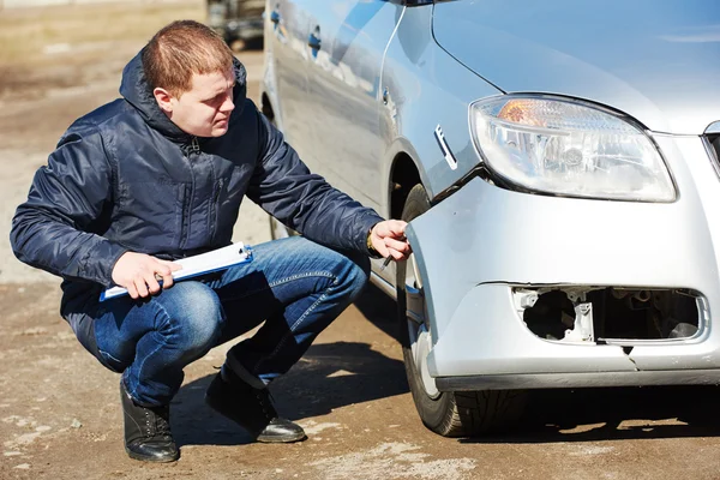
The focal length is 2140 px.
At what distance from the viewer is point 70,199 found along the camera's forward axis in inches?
238

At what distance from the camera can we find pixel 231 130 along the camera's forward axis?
6.37 m

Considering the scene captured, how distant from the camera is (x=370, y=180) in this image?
7333 millimetres

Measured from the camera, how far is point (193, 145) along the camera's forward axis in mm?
6210

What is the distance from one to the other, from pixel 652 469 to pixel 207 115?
5.20 ft

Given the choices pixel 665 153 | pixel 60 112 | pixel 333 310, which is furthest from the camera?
pixel 60 112

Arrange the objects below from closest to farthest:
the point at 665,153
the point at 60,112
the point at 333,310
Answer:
the point at 665,153 < the point at 333,310 < the point at 60,112

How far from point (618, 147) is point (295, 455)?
1.62 meters

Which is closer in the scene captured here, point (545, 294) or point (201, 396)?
point (545, 294)

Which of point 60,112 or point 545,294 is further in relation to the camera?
point 60,112

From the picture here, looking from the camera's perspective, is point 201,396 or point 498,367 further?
point 201,396

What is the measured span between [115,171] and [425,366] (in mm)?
1128

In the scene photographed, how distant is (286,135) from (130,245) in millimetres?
3365

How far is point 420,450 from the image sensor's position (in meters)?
6.28

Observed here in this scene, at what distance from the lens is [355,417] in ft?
23.1

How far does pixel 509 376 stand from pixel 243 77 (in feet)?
4.33

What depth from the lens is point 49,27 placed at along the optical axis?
41403mm

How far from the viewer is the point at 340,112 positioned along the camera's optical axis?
7.82 meters

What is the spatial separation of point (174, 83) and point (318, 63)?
2.24m

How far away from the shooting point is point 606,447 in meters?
6.06

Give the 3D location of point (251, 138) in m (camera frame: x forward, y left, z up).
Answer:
(6.49, 0.33, 0.31)

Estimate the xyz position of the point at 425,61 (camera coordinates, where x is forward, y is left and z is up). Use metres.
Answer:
(6.32, -0.19, 0.53)

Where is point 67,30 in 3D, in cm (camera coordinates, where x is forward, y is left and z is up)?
(3987, 544, 390)
